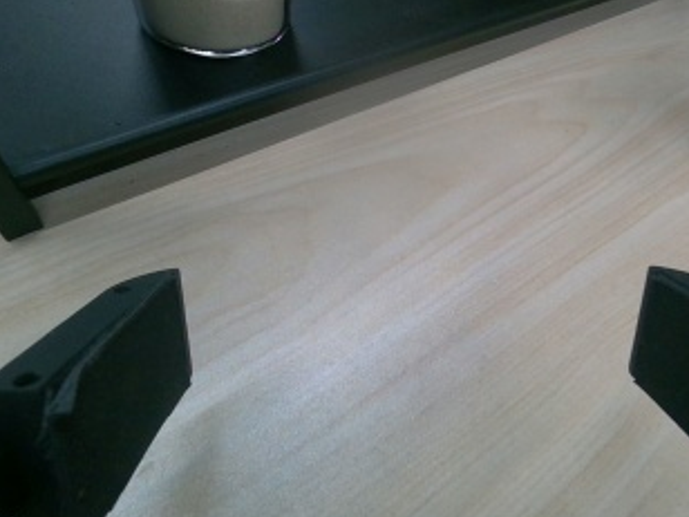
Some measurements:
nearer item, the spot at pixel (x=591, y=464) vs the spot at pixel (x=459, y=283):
The spot at pixel (x=591, y=464).
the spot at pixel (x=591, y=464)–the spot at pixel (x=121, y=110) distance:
177 mm.
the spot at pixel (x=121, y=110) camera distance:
162 mm.
